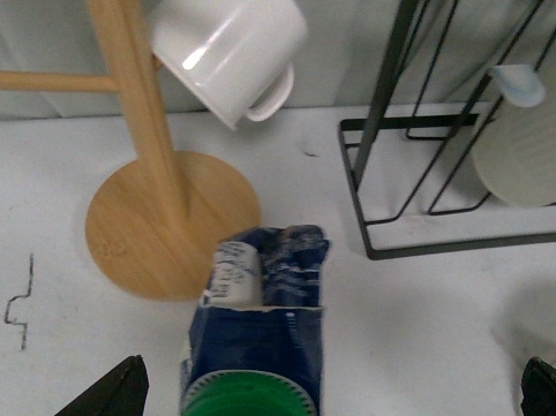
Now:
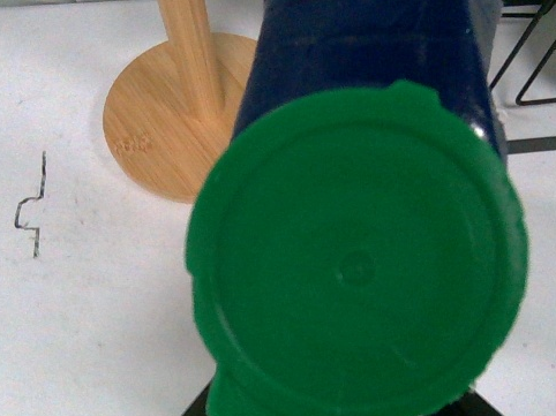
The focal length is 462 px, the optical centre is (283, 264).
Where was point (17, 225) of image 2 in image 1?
[7, 321]
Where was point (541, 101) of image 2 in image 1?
[449, 212]
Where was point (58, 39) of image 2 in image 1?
[45, 151]
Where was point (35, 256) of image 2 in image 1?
[22, 348]
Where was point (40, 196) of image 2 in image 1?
[28, 294]
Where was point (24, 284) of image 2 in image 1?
[13, 374]
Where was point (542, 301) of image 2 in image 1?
[449, 380]
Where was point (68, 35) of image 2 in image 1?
[54, 147]
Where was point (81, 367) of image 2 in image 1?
out of view
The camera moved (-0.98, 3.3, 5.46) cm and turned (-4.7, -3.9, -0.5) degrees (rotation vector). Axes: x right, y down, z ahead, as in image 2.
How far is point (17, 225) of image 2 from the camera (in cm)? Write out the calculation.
Match in image 1: (7, 321)
Lens distortion: small
Without the rotation = (7, 321) rotated by (4.7, 3.9, 0.5) degrees = (49, 279)
Shift in y = 279 - 225 = 54 px
Pixels from centre = 279 - 264 = 15 px
Depth = (focal length * move down - pixels from centre * move ahead) / shift = (462 * 3.3 - 15 * 5.46) / 54 = (1524.6 - 81.9) / 54 = 1442.7 / 54 = 26.7 cm
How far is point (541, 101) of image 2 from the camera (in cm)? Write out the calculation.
Match in image 1: (449, 212)
Lens distortion: small
Without the rotation = (449, 212) rotated by (4.7, 3.9, 0.5) degrees = (489, 173)
Shift in y = 173 - 101 = 72 px
Pixels from centre = 173 - 264 = -91 px
Depth = (focal length * move down - pixels from centre * move ahead) / shift = (462 * 3.3 - (-91) * 5.46) / 72 = (1524.6 - (-496.86)) / 72 = 2021.46 / 72 = 28.1 cm
